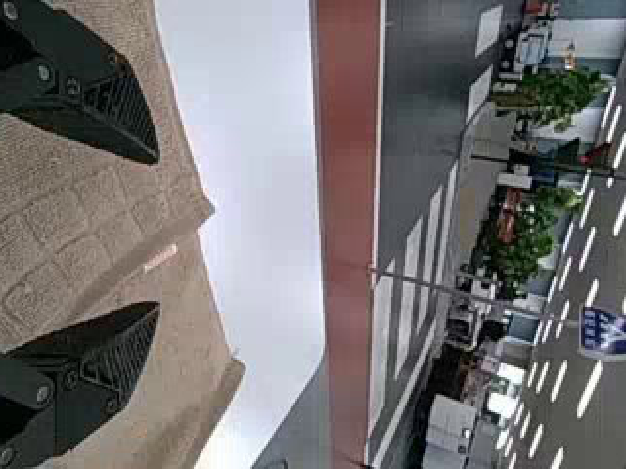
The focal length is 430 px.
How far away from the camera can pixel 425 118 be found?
13.856ft

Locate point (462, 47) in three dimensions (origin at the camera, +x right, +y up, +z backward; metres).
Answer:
(1.811, 2.265, -5.100)

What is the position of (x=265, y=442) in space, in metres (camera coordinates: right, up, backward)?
(-0.065, -0.284, -0.575)

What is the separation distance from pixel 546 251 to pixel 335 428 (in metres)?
8.73

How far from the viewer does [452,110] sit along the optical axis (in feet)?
17.45

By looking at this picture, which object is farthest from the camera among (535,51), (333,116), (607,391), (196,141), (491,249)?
(491,249)

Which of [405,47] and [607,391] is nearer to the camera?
[405,47]

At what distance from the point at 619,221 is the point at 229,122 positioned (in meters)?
9.61

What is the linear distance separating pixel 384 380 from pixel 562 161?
155.49 inches

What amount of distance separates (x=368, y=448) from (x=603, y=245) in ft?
23.16

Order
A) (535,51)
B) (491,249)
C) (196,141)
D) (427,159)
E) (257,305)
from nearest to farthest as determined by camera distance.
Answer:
1. (196,141)
2. (257,305)
3. (427,159)
4. (535,51)
5. (491,249)

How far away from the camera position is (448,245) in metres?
7.04

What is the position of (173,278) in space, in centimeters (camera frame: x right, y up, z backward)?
(-11.0, -3.5, -33.3)

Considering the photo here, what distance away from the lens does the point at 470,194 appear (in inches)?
310.25

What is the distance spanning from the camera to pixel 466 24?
495.7cm

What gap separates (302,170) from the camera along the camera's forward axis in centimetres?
49.5

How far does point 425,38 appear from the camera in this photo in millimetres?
3673

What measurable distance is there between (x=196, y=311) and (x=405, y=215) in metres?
4.10

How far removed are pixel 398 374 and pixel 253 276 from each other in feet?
18.67

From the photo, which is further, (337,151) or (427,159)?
(427,159)

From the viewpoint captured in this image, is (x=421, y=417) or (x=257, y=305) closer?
(x=257, y=305)

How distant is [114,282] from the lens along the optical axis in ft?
0.92

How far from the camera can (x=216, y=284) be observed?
1.332ft
